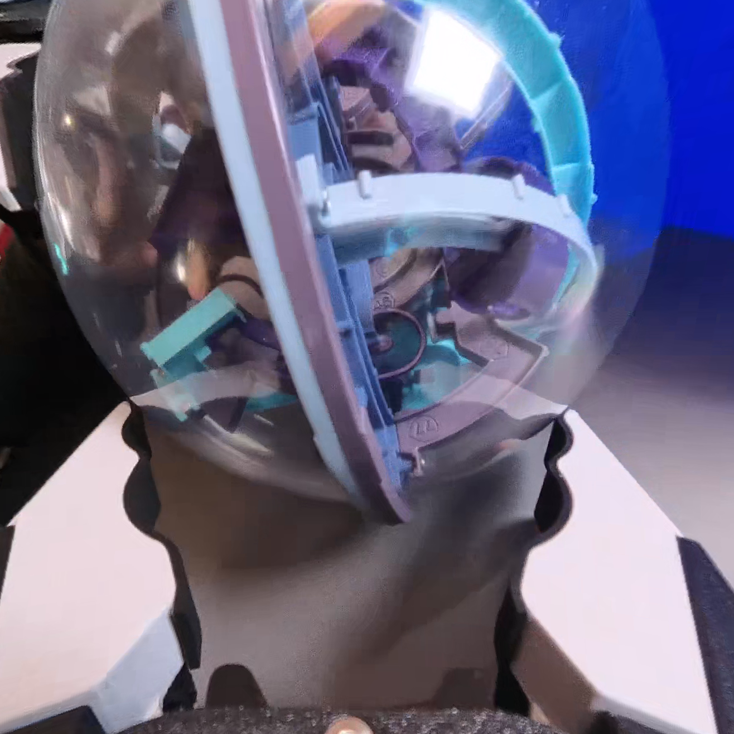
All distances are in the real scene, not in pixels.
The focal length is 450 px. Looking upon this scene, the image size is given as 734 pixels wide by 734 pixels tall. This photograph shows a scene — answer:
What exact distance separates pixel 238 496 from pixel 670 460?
7.50 inches

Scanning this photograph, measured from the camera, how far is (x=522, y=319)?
9.1 centimetres

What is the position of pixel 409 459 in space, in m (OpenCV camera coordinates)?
(0.009, 0.021, 0.093)

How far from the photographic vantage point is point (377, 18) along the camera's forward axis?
7.8cm

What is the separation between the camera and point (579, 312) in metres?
0.096

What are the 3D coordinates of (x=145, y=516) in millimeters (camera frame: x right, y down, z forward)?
(-49, 33, 93)

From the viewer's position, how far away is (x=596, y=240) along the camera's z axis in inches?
3.64

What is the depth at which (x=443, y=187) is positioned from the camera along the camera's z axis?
0.249 feet

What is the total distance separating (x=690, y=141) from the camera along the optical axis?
0.163 metres

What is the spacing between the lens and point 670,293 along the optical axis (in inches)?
6.95

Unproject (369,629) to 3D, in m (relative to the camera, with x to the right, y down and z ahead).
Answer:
(0.001, 0.097, 0.151)

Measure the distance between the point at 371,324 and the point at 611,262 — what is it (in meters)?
0.052

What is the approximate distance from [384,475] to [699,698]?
0.054 metres

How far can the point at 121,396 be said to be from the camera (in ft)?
1.097

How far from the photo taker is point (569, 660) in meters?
0.058
